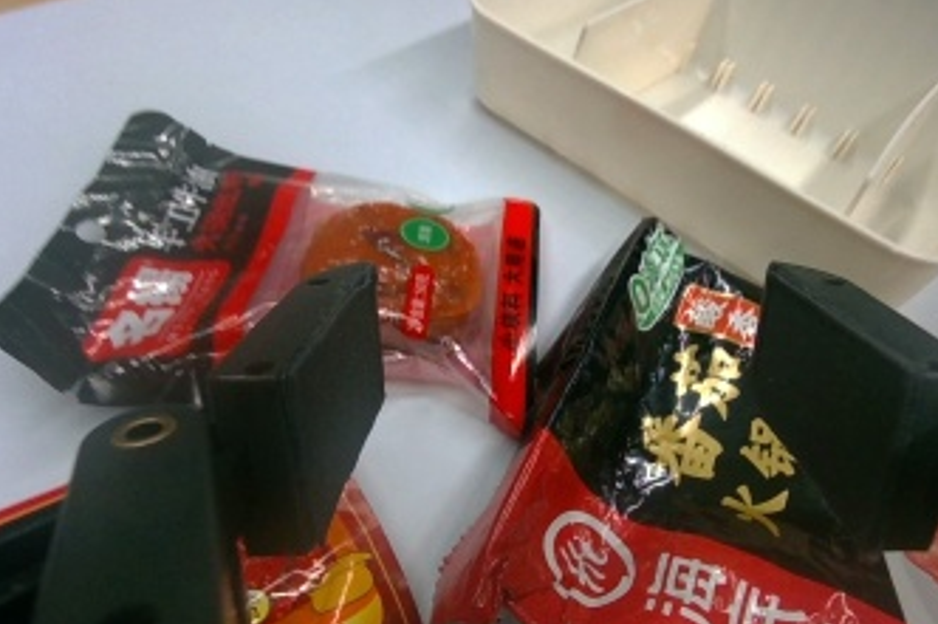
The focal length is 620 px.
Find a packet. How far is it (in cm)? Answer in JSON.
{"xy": [199, 227], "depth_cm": 21.2}
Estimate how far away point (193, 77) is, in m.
0.28
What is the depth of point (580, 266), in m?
0.25
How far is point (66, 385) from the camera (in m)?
0.16
